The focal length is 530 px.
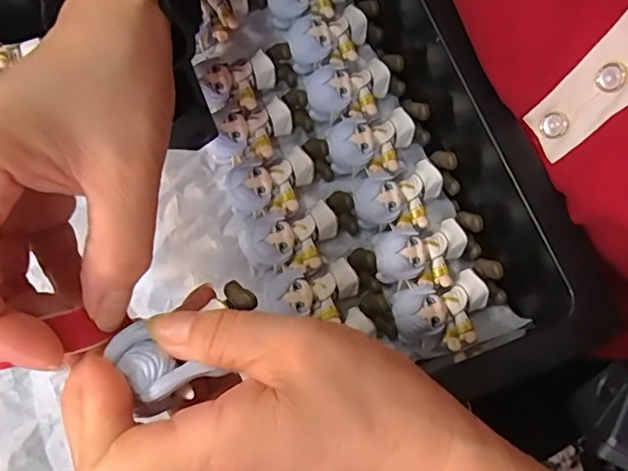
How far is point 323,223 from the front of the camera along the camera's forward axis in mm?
290

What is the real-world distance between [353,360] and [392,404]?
1.8 cm

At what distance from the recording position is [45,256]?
201 mm

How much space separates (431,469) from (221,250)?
0.582ft

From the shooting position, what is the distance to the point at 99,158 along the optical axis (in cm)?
17.0

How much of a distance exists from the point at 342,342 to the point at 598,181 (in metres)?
0.140

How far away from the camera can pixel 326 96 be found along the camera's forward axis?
0.994 ft

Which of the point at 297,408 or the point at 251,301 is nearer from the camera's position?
the point at 297,408

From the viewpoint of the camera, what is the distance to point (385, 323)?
28.6cm

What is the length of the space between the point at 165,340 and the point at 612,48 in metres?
0.217

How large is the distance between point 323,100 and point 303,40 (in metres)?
0.038

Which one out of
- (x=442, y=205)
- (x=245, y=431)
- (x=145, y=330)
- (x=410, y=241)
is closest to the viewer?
(x=245, y=431)

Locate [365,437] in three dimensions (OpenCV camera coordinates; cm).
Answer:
(1.6, 6.1, 16.2)

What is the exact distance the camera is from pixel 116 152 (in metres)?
0.173

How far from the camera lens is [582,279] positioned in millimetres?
235

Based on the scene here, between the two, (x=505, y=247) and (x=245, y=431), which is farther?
(x=505, y=247)

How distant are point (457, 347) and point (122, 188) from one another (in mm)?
181

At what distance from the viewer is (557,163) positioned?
24.8cm

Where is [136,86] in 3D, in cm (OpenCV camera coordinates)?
(-6.0, -5.0, 17.9)

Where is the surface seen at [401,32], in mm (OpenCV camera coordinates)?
(55, -129, 338)

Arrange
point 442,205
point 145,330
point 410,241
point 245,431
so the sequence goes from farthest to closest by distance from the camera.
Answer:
point 442,205 → point 410,241 → point 145,330 → point 245,431

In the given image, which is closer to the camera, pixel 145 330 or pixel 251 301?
pixel 145 330

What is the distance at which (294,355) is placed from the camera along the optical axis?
0.544ft
